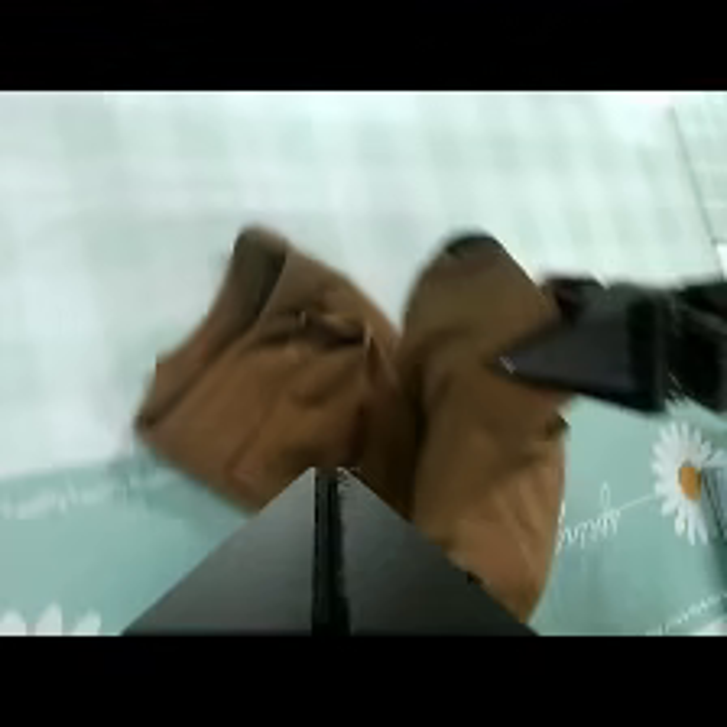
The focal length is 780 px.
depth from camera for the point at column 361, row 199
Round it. Roughly 24 inches
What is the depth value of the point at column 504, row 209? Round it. Roughly 27 inches
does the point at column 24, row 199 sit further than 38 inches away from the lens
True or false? False
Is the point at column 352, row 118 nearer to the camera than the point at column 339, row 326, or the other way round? The point at column 339, row 326
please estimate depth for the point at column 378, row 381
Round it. Roughly 21 inches
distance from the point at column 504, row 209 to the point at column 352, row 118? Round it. Roughly 7 inches
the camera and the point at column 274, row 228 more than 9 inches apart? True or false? True
